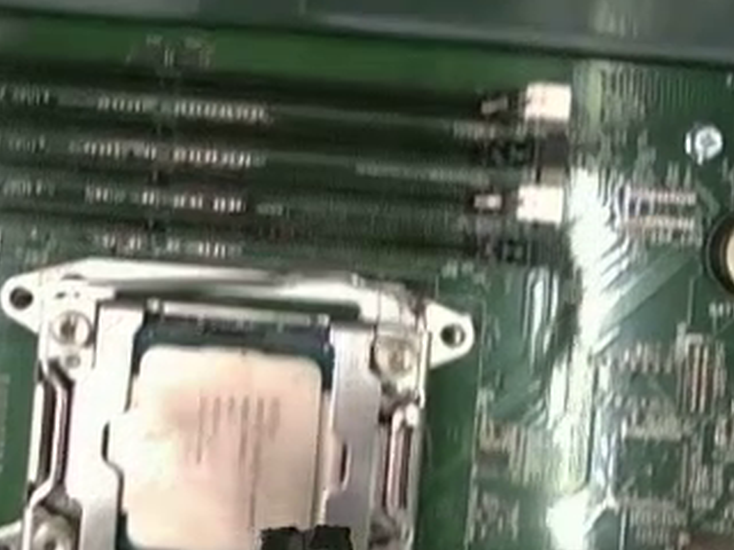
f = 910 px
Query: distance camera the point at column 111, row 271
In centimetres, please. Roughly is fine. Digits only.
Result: 19
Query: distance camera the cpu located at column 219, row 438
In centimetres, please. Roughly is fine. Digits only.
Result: 19
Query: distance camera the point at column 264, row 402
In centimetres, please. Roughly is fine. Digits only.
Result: 19
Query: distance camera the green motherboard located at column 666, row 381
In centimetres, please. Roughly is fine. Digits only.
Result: 21
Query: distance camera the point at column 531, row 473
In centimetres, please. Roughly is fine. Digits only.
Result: 21
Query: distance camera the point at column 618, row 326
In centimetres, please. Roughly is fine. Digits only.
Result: 21
